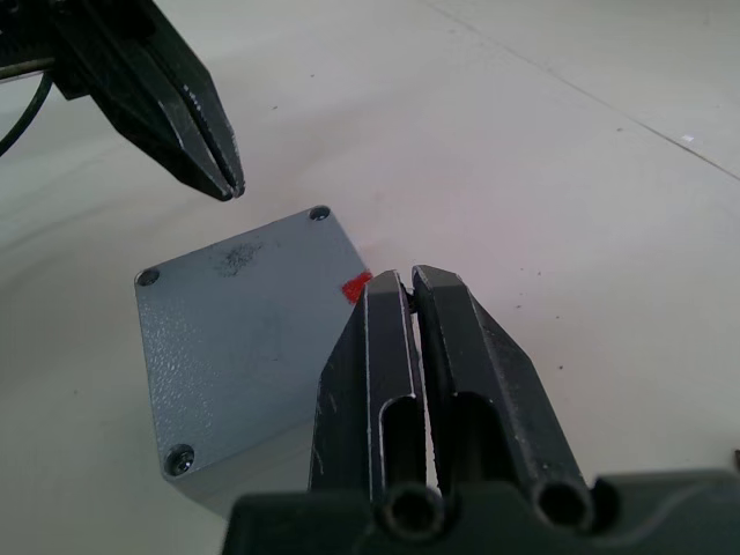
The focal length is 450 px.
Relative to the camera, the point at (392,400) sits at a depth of 6.3 cm.
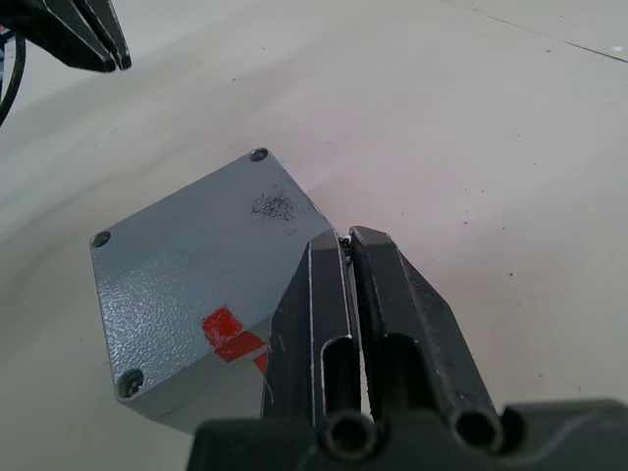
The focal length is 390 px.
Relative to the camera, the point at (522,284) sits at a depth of 15.2 cm.
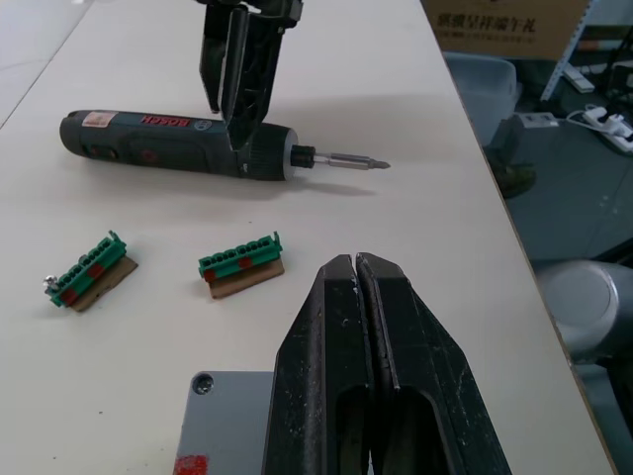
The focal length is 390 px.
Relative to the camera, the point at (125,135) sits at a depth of 27.1 cm.
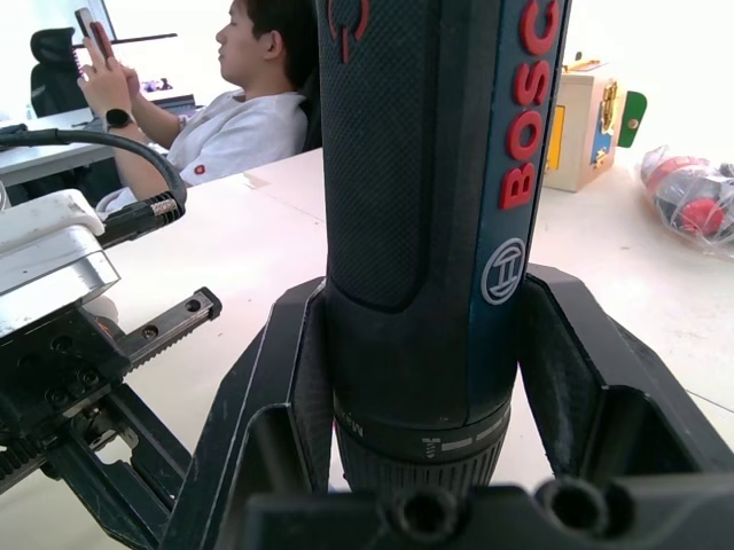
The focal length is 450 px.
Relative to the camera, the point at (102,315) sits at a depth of 17.2 cm.
